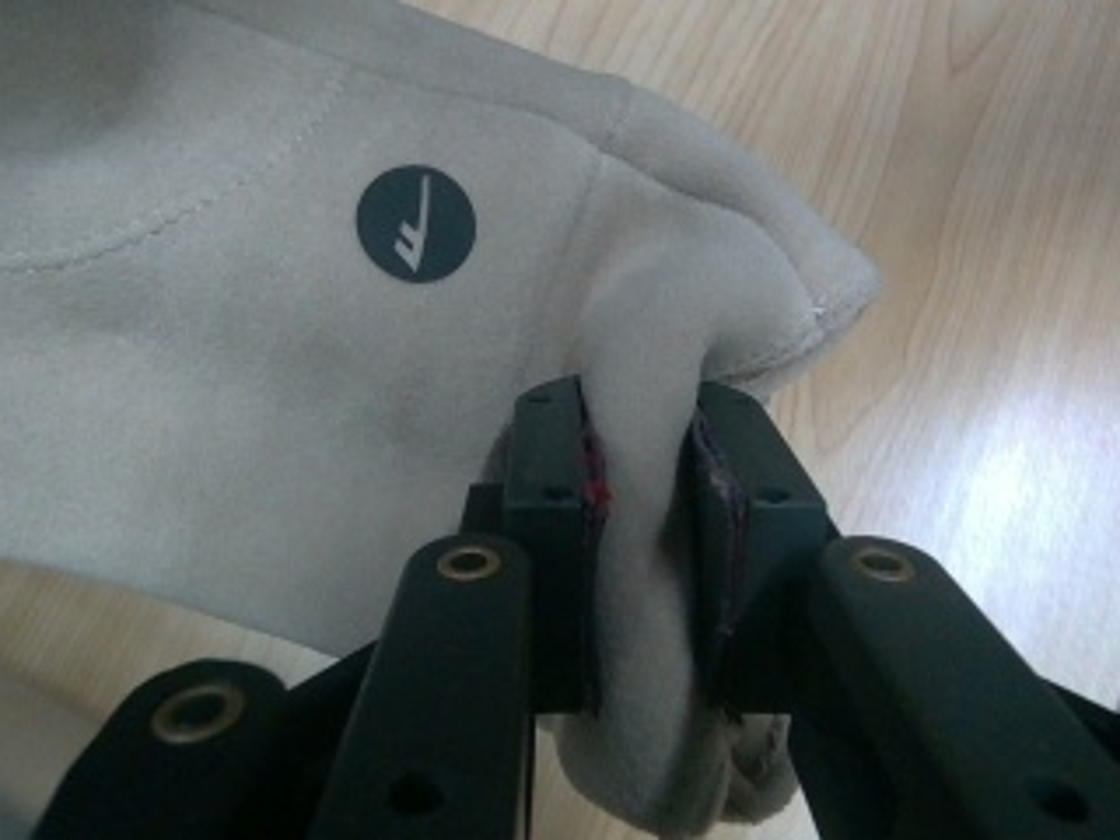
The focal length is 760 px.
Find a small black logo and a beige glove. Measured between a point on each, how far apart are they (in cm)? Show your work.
Small black logo: pixel (418, 222), depth ≈ 14.3 cm
Beige glove: pixel (229, 236), depth ≈ 14.2 cm
Gap across the image ≈ 3.6 cm
Depth gap = 14.3 - 14.2 = 0.1 cm
Distance = √(gap across the image² + depth gap²) = √(3.6² + 0.1²) = 3.6 cm
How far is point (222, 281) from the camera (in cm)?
14.1
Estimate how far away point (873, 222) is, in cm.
21.6
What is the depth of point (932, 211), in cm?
21.4
